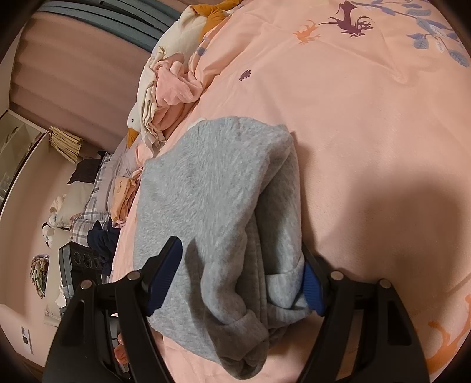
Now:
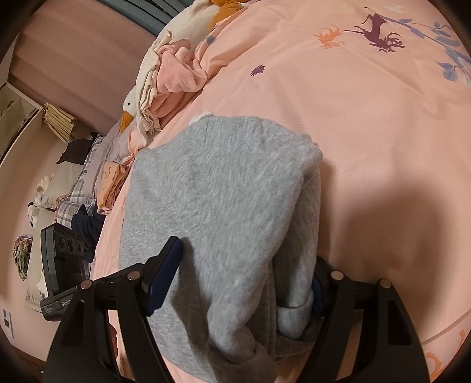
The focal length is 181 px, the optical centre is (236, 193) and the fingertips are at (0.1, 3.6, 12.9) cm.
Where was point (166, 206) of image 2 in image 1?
[171, 203]
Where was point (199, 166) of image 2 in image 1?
[195, 164]
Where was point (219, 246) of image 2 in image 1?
[211, 224]
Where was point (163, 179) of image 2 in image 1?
[167, 181]
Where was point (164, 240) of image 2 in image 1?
[169, 233]
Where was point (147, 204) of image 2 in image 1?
[155, 204]
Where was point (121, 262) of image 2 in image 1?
[135, 262]
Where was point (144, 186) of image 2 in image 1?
[152, 190]
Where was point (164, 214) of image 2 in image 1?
[169, 209]
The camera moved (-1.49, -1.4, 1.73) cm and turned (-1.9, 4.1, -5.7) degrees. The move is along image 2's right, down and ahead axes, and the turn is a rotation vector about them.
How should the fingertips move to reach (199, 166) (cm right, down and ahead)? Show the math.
Same point in image 1: (195, 164)
Lens distortion: small
Without the rotation = (195, 164) rotated by (1.9, -4.1, 5.7) degrees = (184, 153)
Parallax in x = 184 − 199 = -15 px
Pixels from centre = 184 − 236 = -52 px
Depth = (focal length × move right − pixels from centre × move ahead) / parallax = (181 × (-1.49) − (-52) × 1.73) / (-15) = (-269.69 − (-89.96)) / (-15) = -179.73 / (-15) = 12.0 cm
Right of the camera = (x − centre x) × depth / focal length = (199 − 236) × 12.0 / 181 = -2.5 cm
Down from the camera = (y − centre y) × depth / focal length = (166 − 193) × 12.0 / 181 = -1.8 cm
From the fingertips = (right, down, depth) − fingertips = (-2.5, -1.8, 12.0) − (0.1, 3.6, 12.9) = (-2.6, -5.4, -0.9) cm
Between the fingers? no
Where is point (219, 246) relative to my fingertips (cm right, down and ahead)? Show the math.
Same point in image 1: (211, 224)
Lens distortion: small
Without the rotation = (211, 224) rotated by (1.9, -4.1, 5.7) degrees = (195, 215)
Parallax in y = 215 − 246 = -31 px
Pixels from centre = 215 − 193 = 22 px
Depth = (focal length × move down − pixels from centre × move ahead) / parallax = (181 × (-1.4) − 22 × 1.73) / (-31) = (-253.4 − 38.06) / (-31) = -291.46 / (-31) = 9.4 cm
Right of the camera = (x − centre x) × depth / focal length = (219 − 236) × 9.4 / 181 = -0.9 cm
Down from the camera = (y − centre y) × depth / focal length = (246 − 193) × 9.4 / 181 = 2.8 cm
From the fingertips = (right, down, depth) − fingertips = (-0.9, 2.8, 9.4) − (0.1, 3.6, 12.9) = (-1.0, -0.8, -3.5) cm
Between the fingers? maybe
